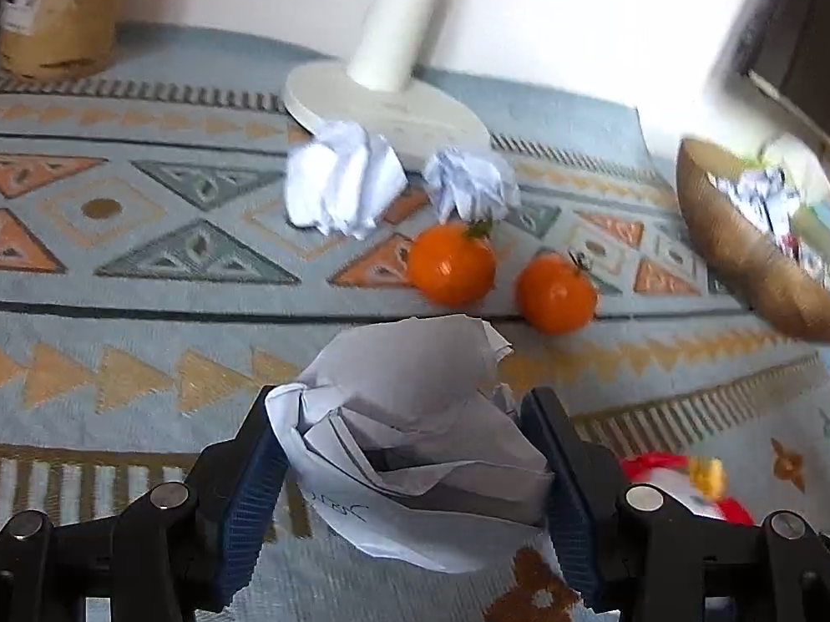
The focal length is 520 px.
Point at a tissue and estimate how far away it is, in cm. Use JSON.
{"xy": [341, 180], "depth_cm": 22.3}
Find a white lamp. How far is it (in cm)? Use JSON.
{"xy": [374, 90], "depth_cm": 36.9}
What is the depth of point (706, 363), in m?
0.270
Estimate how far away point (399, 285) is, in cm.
23.3
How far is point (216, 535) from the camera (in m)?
0.069
